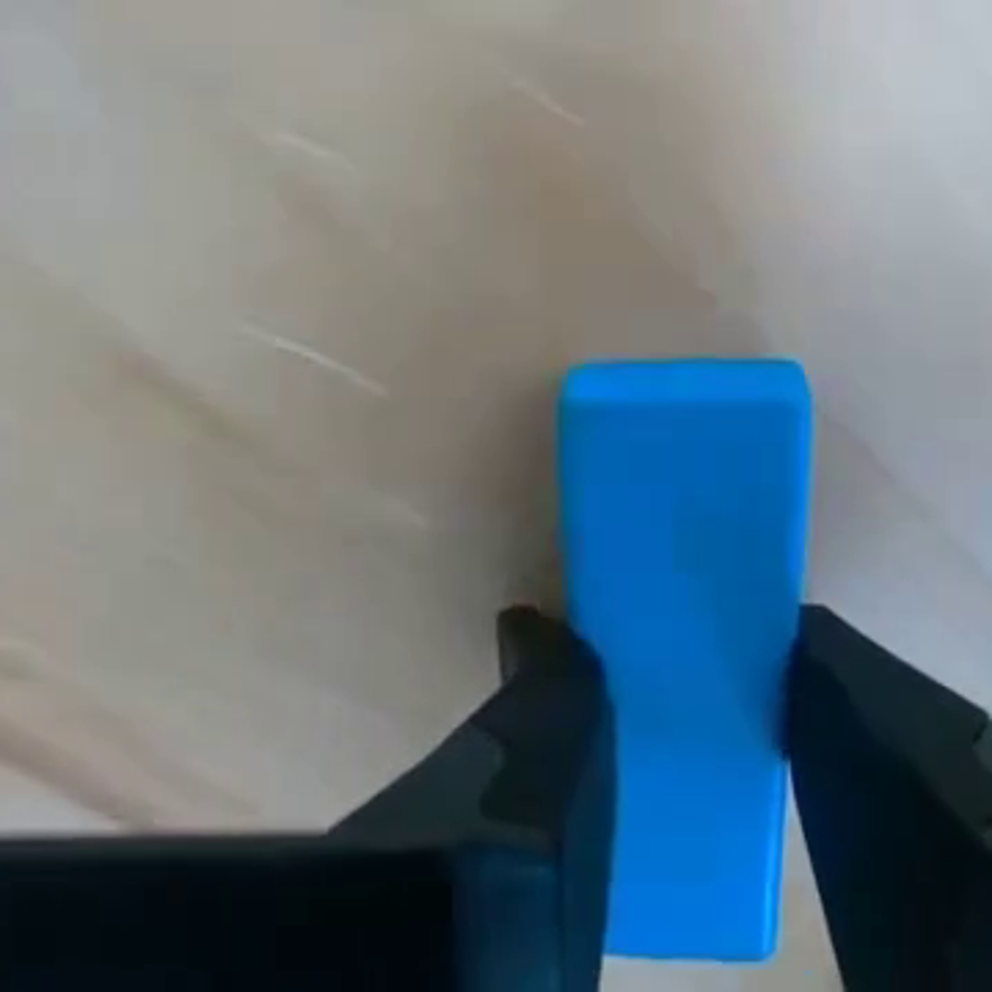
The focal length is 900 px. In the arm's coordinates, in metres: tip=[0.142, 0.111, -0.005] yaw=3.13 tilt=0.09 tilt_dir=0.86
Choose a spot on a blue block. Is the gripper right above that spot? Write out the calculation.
Blue block: at (682, 522)
Where the gripper would land: (714, 643)
Gap right in the picture ≈ -0.004 m
Gap up in the picture ≈ 0.023 m
Picture right, in the arm's axes = (cos(yaw), sin(yaw)) = (cos(3.13), sin(3.13)) = (-1.000, 0.012)
Picture up, in the arm's axes = (-sin(yaw), cos(yaw)) = (-0.012, -1.000)
Move = gap right × picture right + gap up × picture up = -0.004 × (-1.000, 0.012) + 0.023 × (-0.012, -1.000) = (0.004, -0.023) m
New position = tip + move = (0.142, 0.111) + (0.004, -0.023) = (0.146, 0.088) m
Distance to move = √(0.004² + (-0.023)²) = 0.023 m
Lined up (within 0.02 m)? 0.023 ≥ 0.02, so no
